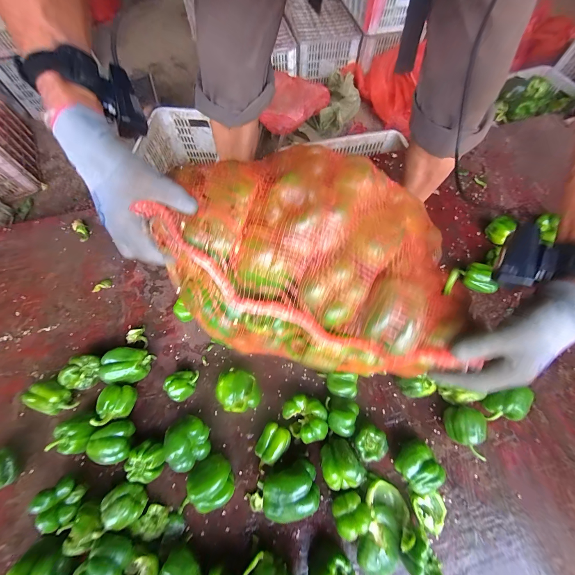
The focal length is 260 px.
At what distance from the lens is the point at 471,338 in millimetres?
272

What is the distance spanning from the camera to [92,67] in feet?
0.849

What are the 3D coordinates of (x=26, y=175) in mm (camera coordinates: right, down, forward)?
(-1213, -520, 1208)

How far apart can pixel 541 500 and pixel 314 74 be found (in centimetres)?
187.4

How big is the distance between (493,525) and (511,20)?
0.835m

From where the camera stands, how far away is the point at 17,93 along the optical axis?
4.348 feet

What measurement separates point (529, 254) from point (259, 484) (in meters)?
0.562

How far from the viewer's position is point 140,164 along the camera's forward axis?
0.858ft

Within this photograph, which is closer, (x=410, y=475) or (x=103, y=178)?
(x=103, y=178)

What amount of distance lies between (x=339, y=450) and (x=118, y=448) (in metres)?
0.437

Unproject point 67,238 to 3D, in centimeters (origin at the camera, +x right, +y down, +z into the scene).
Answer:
(-64.3, -14.5, 76.2)

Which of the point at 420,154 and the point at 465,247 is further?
the point at 465,247

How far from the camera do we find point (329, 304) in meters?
0.292

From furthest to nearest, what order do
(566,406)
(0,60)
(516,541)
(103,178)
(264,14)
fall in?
(0,60) > (566,406) > (516,541) > (264,14) > (103,178)

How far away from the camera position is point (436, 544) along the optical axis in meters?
0.492

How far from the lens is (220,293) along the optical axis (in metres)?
0.295

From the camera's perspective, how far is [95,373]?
1.929 ft

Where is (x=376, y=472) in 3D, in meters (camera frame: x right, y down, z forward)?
(0.189, 0.394, 0.554)

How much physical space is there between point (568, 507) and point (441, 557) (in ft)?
0.926

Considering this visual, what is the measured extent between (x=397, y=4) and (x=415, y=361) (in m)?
1.816

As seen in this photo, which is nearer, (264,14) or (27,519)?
(264,14)

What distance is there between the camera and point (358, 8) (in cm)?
133.1

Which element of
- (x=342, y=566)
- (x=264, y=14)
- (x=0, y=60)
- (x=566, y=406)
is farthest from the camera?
(x=0, y=60)
